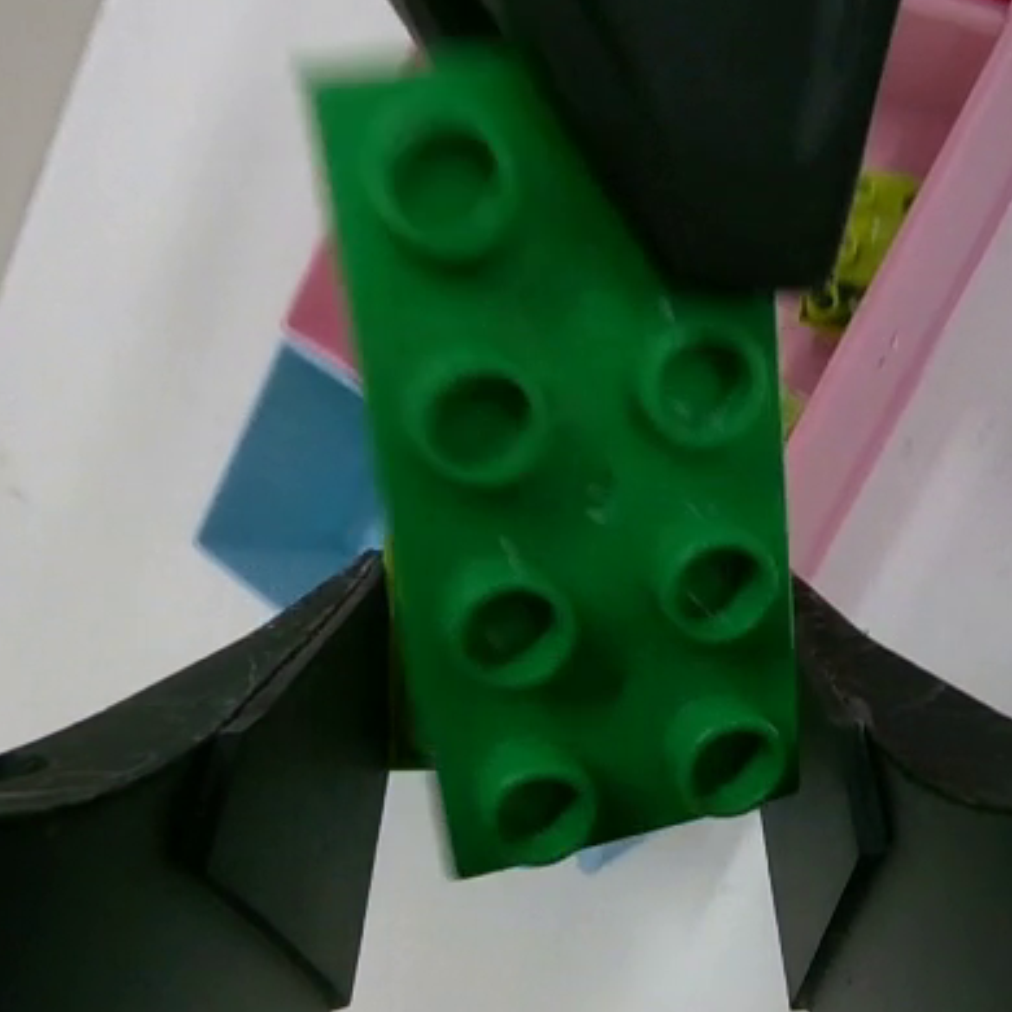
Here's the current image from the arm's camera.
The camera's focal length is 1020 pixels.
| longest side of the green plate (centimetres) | 6 |
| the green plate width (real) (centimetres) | 3 |
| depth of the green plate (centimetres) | 8 |
